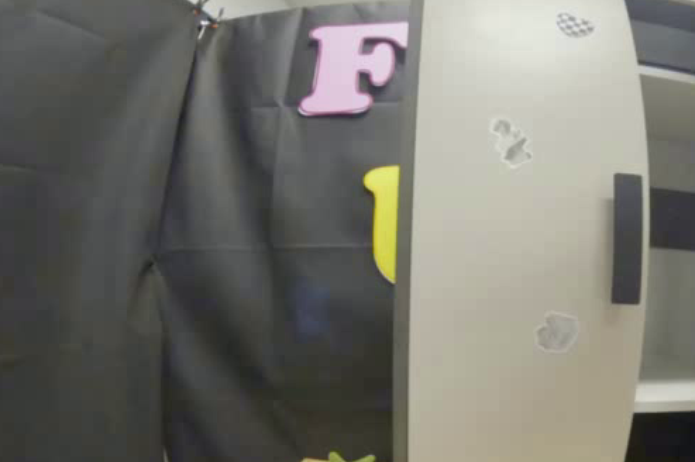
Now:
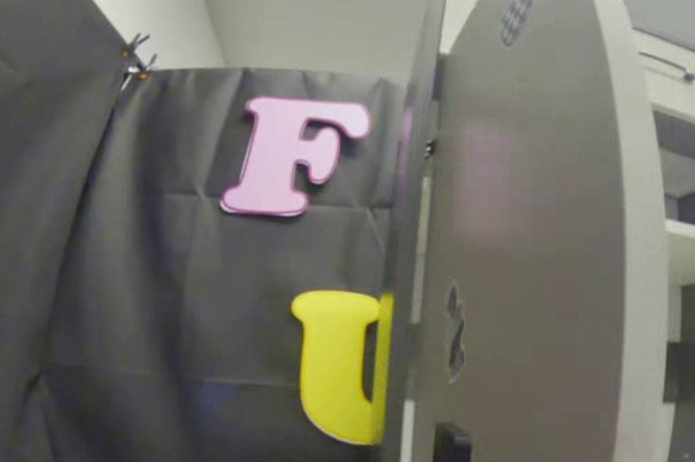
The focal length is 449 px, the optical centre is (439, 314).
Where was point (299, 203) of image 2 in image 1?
[365, 102]
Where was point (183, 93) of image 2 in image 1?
[254, 32]
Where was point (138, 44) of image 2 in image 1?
[204, 3]
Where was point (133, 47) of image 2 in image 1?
[200, 5]
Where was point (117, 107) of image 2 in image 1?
[199, 50]
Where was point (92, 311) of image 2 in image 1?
[197, 205]
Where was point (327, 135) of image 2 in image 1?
[382, 49]
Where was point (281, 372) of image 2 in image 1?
[357, 235]
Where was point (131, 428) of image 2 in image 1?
[233, 295]
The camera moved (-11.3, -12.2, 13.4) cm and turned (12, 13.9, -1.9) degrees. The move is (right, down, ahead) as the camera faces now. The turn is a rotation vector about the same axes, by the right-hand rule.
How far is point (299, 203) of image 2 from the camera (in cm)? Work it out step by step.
In image 1: (365, 102)
Lens distortion: too large to triangulate
Depth by eye ≈ 82.0 cm
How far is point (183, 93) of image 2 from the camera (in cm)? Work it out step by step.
In image 1: (254, 32)
Lens distortion: too large to triangulate
Depth by eye ≈ 79.2 cm
